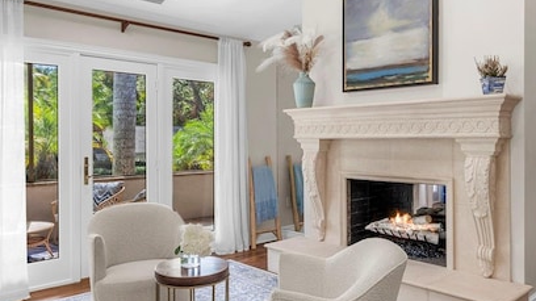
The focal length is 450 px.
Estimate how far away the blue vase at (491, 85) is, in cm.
305.7
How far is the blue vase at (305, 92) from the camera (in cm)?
427.7
